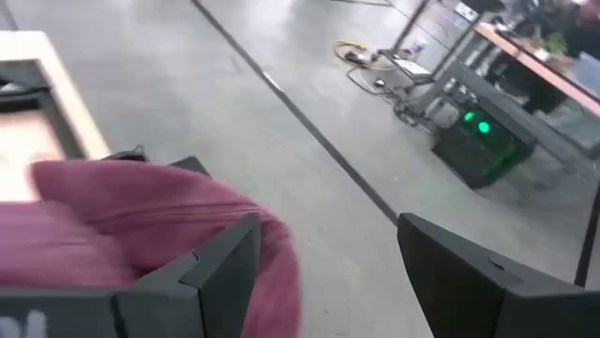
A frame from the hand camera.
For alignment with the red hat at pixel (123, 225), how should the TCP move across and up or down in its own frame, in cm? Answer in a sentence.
Aligning the claw with the red hat at pixel (123, 225) in the end effector's frame takes 11.4 cm to the left and 3.6 cm down.
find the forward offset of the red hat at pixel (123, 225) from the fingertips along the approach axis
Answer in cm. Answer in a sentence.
The fingertips would draw even with the red hat at pixel (123, 225) after a forward move of 5.7 cm.
